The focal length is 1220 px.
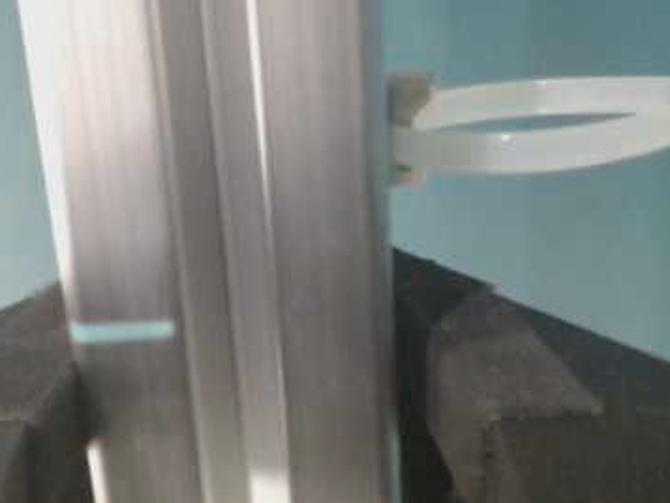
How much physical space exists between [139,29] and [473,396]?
0.043 m

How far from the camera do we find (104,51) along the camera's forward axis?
0.346 feet

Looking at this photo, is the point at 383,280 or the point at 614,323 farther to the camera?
the point at 614,323

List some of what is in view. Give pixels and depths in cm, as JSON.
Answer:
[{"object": "rail", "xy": [207, 27], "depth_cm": 10.6}]

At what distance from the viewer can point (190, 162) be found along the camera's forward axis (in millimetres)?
110

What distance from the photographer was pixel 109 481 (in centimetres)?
12.0

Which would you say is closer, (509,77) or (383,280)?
(383,280)

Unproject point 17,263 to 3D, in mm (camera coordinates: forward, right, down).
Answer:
(420, -111, 4)

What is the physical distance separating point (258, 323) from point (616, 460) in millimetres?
41

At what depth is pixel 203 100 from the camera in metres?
0.109

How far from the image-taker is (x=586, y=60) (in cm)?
40.2

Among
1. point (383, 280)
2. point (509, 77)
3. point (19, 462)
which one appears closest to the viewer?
point (19, 462)

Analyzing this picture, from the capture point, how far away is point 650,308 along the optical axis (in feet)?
1.460

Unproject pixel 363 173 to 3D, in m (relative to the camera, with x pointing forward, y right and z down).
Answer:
(0.112, 0.003, -0.007)

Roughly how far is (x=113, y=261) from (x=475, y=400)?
35mm

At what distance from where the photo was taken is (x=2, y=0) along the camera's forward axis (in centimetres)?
38.4

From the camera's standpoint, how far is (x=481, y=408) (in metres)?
0.102
